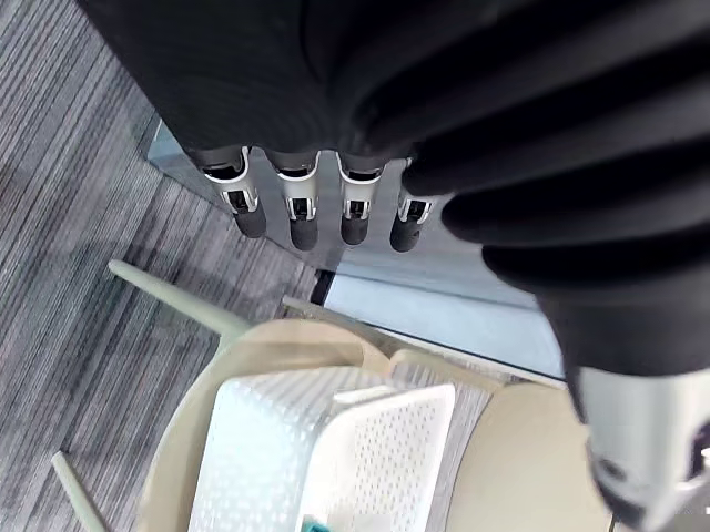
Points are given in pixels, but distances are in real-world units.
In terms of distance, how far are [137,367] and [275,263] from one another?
360mm

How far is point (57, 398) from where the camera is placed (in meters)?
0.555

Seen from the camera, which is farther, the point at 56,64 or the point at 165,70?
the point at 56,64

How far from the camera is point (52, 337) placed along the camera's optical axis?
0.537 meters

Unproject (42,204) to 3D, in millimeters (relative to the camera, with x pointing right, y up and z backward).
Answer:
(-477, 108, -499)

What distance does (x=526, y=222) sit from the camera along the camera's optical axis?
0.211ft

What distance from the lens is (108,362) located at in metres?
0.602

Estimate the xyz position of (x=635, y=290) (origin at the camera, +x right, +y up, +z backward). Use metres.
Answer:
(0.047, -0.002, -0.058)

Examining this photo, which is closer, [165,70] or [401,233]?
[165,70]

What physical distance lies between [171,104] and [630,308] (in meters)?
0.102

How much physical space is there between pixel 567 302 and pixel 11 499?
84.2 cm

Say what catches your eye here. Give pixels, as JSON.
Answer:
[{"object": "basket", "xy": [333, 454]}]

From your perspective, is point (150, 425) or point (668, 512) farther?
point (150, 425)

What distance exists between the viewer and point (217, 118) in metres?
0.076

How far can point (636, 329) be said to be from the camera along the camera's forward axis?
0.067 metres

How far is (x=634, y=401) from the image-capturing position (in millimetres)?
93

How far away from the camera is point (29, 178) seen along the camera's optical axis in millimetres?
483

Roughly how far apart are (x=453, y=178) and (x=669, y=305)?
0.045 m
